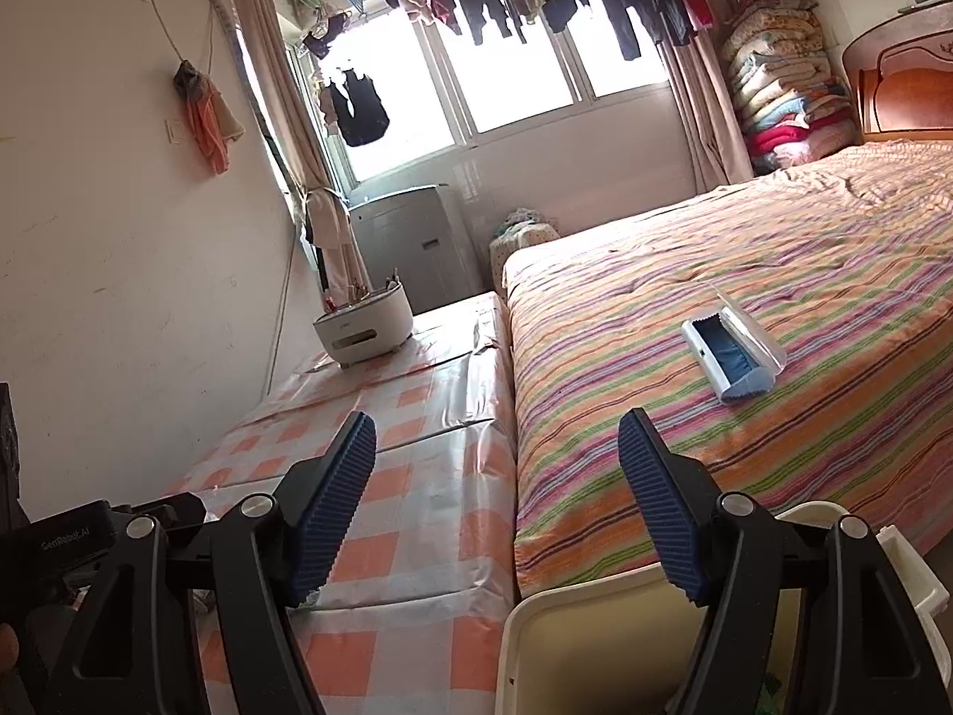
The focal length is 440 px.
What length does the white organizer box have?
[A] 210mm
[B] 340mm
[C] 130mm
[D] 80mm
-> A
What's the minimum gripper opening that fits around the white organizer box?
[A] 502mm
[B] 116mm
[C] 189mm
[D] 308mm
-> B
How far away from the viewer does the cream bin sit?
[A] 102mm
[B] 210mm
[C] 50mm
[D] 24mm
-> B
Which would the camera see as farther away: the striped bed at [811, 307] or the white organizer box?
[A] the white organizer box
[B] the striped bed
-> A
